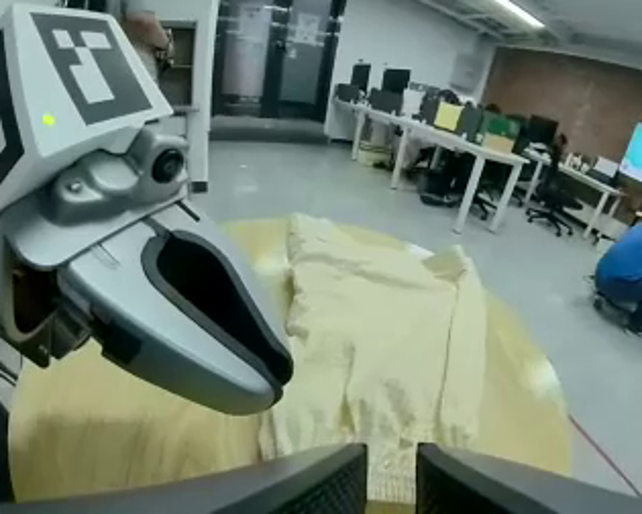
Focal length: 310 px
(1) Now determine: point [492, 151] or point [321, 149], which is farther from the camera?
Solution: Of the two, point [492, 151] and point [321, 149], the farther is point [321, 149].
(2) From the camera, how far is point [449, 396], in m?
Solution: The camera is separated from point [449, 396] by 0.25 m.
(3) Is it the case that point [528, 178] lies farther from the camera than point [117, 239]?
Solution: Yep.
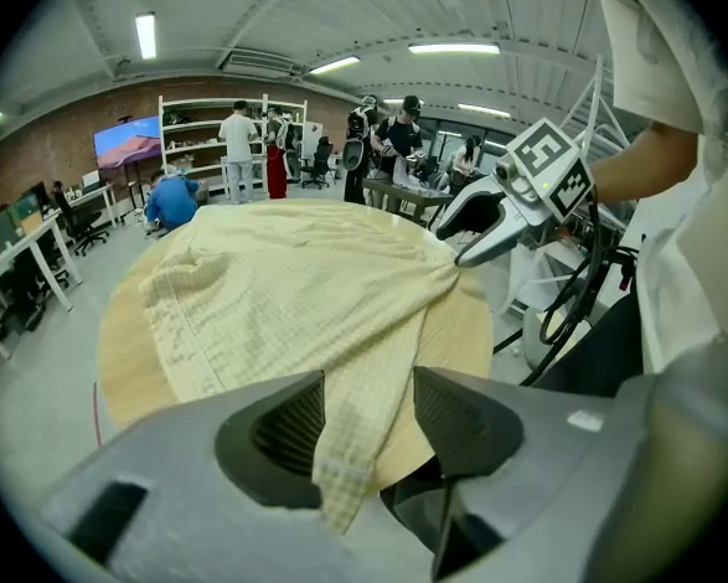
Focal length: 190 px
(4) Now determine: point [331, 190] or point [285, 293], which is farther from the camera?
Solution: Of the two, point [331, 190] and point [285, 293], the farther is point [331, 190].
(5) From the camera, how far is point [473, 313], in m?
Solution: The camera is separated from point [473, 313] by 0.22 m.
(6) Is it the case that point [211, 191] lies farther from the camera than point [254, 375]?
Solution: Yep.
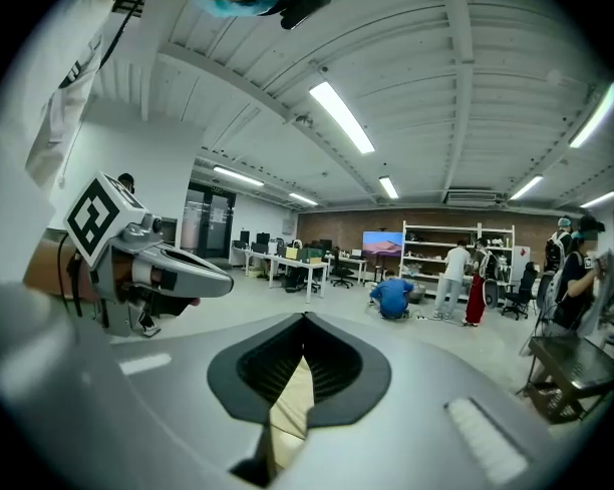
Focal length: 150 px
(7) Now determine: point [230, 187] or point [215, 302], which is farther from the camera?
Solution: Of the two, point [230, 187] and point [215, 302], the farther is point [230, 187].
(8) From the camera, how far is point [219, 164], in m?
Solution: The camera is separated from point [219, 164] by 2.72 m.
(9) Is it the case that point [282, 133] lies farther from the camera than point [317, 162]?
Solution: Nope.
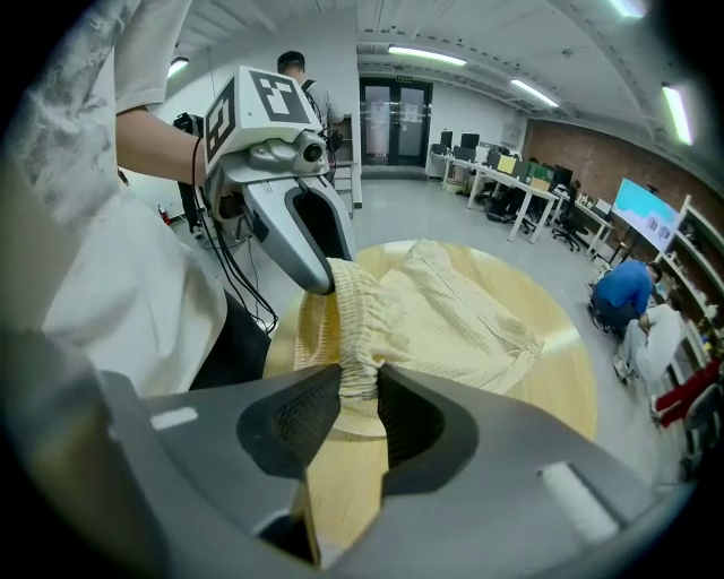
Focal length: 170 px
(10) Now determine: point [411, 136] or point [275, 240], which is farther from the camera?
Solution: Of the two, point [411, 136] and point [275, 240], the farther is point [411, 136].
(11) From the camera, how far is point [388, 128], in m?
Solution: The camera is separated from point [388, 128] by 3.57 m.
(12) Is it the case that point [465, 333] lies farther from the camera than point [500, 299]?
Solution: Nope.
